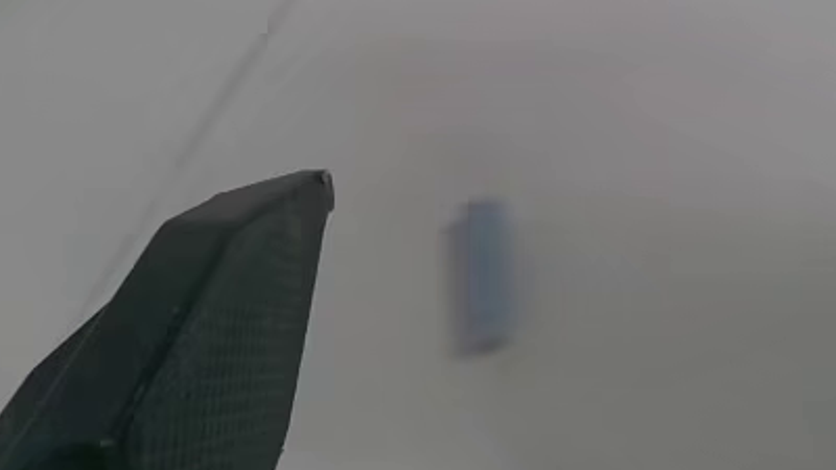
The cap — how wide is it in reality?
0.014 m
